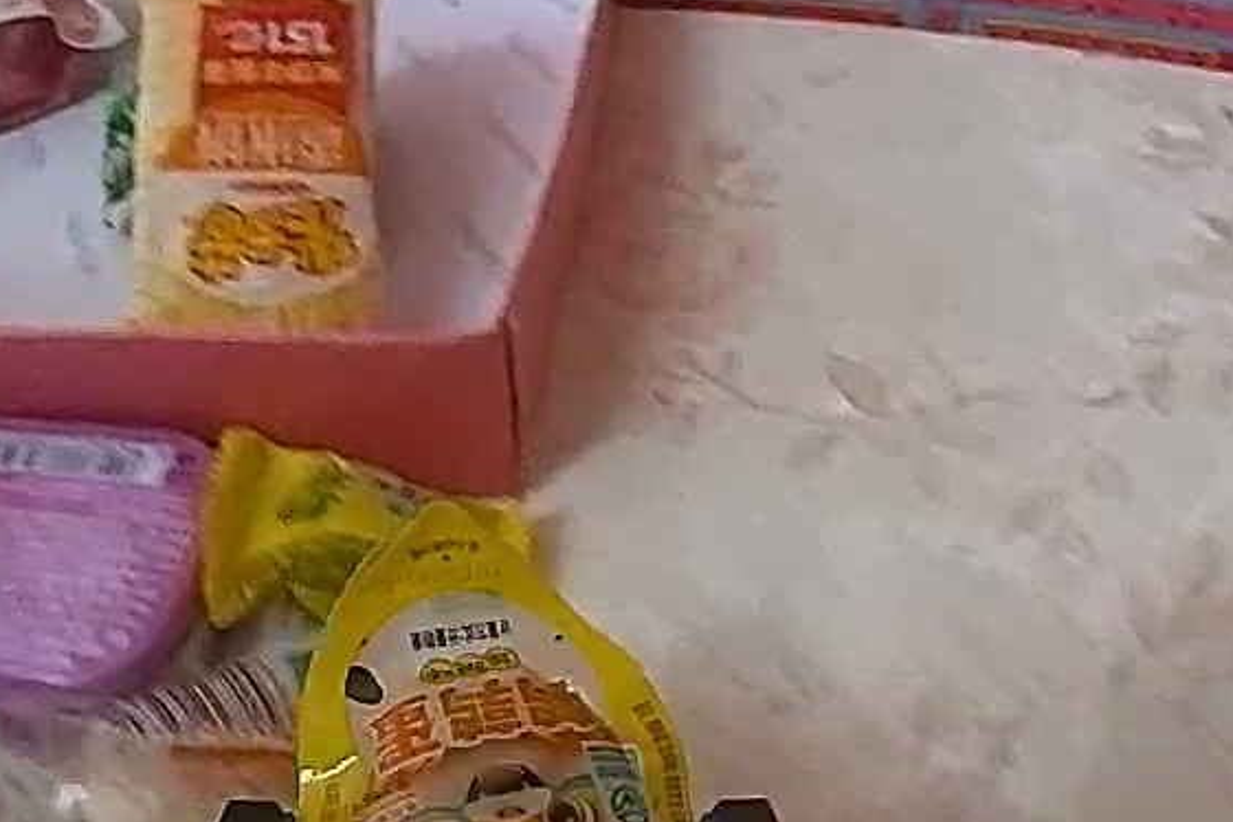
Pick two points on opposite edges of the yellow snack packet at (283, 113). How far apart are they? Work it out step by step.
Actual size: about 3.7 cm
Edge pixels: (139, 113), (370, 113)
Size in pixels = 370 - 139 = 231 px
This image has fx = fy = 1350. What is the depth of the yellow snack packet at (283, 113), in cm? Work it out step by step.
Depth = focal length * actual size / size in pixels = 1350 * 3.7 / 231 = 21.6 cm
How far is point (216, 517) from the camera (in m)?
0.177
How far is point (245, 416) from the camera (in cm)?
18.9
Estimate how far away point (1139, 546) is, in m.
0.185
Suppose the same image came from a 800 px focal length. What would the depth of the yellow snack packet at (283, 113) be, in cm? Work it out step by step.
Depth = focal length * actual size / size in pixels = 800 * 3.7 / 231 = 12.8 cm
